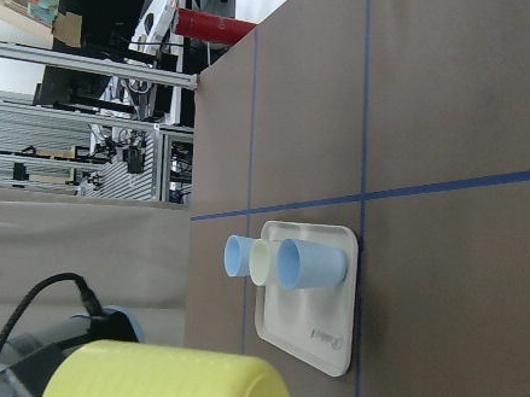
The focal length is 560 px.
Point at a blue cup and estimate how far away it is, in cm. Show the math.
Location: (308, 266)
Opposite edges: (278, 264), (347, 264)
Apparent size = 347 - 278 = 69 px
Physical size: about 10.1 cm
Distance = focal length * physical size / apparent size = 560 * 10.1 / 69 = 82.0 cm
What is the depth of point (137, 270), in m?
2.070
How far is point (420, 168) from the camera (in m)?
0.685
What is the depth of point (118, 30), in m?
2.310
